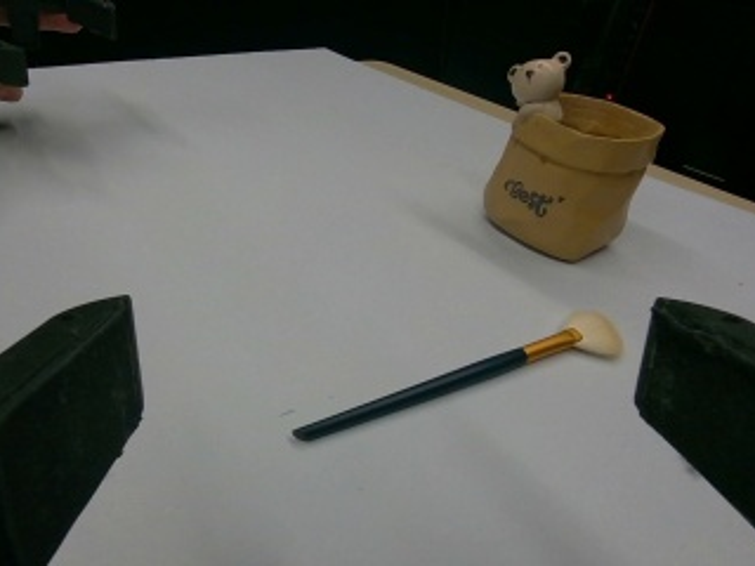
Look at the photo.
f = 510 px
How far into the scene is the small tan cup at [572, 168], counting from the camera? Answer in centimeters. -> 27 cm
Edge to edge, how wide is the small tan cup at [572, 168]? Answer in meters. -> 0.07 m
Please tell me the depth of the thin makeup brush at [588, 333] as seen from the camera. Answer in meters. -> 0.24 m
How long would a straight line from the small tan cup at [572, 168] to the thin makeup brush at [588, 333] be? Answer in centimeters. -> 9 cm
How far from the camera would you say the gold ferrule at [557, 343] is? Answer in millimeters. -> 232 mm
